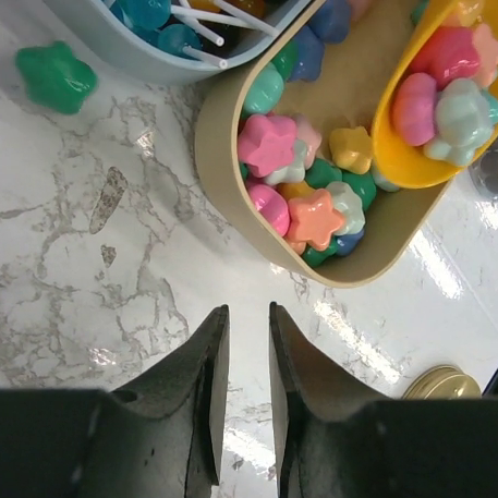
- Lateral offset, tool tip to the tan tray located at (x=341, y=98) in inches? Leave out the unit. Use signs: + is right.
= +1.8
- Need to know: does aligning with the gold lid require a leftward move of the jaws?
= No
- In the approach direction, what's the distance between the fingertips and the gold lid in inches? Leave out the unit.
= 1.4
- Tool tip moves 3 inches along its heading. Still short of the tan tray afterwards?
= Yes
